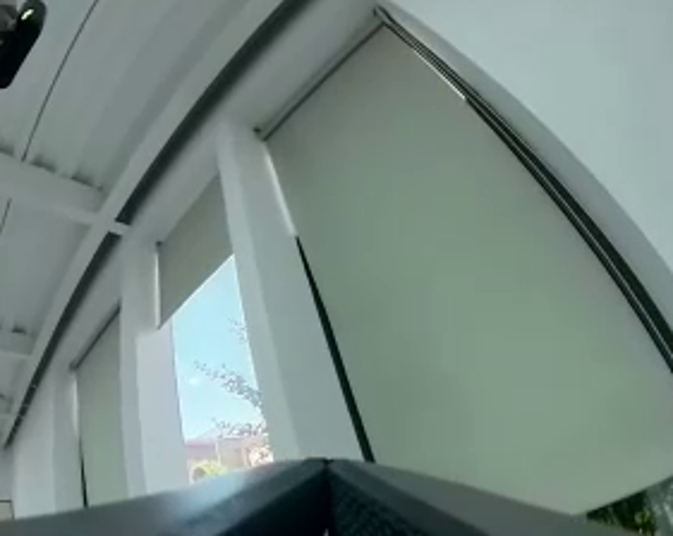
Question: How far away from the viewer does the blind at (484, 300) sit, in inches? Don't guess: give "null" if it isn't shown.
Answer: 31.2 in

